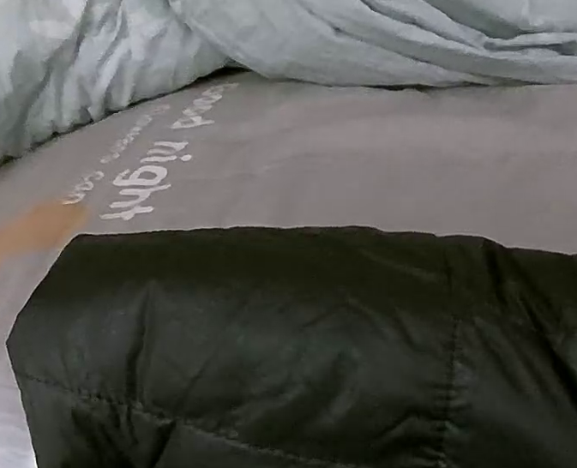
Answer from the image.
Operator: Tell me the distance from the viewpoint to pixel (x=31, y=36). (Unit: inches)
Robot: 16.1
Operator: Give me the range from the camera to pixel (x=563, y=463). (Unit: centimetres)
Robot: 8.1
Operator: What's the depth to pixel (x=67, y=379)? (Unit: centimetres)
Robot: 10.5
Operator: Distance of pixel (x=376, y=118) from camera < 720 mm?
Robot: Yes
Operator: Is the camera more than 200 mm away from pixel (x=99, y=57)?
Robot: Yes
